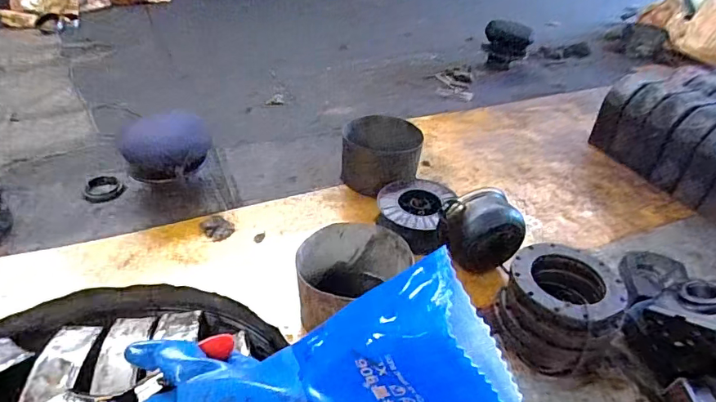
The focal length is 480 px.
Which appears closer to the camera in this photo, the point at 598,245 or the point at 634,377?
the point at 634,377

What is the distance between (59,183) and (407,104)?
1437 millimetres

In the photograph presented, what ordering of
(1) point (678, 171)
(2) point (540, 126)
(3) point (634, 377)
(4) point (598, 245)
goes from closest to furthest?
(3) point (634, 377) < (4) point (598, 245) < (1) point (678, 171) < (2) point (540, 126)

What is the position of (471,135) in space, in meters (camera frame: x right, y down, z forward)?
(0.488, -0.284, 2.055)

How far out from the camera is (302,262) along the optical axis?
1.170 m

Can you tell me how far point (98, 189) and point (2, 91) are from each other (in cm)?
89.0

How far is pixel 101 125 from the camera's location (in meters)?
1.849

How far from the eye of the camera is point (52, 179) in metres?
1.579

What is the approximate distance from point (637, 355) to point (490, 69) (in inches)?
65.67

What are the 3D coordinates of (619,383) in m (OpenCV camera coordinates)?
(0.613, 0.428, 1.118)

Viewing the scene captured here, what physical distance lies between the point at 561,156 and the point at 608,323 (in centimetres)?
107.5

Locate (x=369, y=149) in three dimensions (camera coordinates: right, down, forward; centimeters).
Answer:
(3.8, -17.6, 164.3)

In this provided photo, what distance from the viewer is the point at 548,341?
3.652 ft

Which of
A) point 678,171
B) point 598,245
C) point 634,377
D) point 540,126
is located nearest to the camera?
point 634,377

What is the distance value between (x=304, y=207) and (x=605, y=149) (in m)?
1.419

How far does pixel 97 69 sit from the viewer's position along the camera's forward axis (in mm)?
2248

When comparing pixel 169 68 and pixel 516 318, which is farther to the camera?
pixel 169 68

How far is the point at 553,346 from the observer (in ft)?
3.641

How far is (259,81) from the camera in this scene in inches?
89.54

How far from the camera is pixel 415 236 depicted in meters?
1.414

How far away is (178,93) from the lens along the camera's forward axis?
2.118 metres

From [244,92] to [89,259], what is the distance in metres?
1.077

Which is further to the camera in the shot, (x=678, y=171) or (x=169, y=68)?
(x=169, y=68)
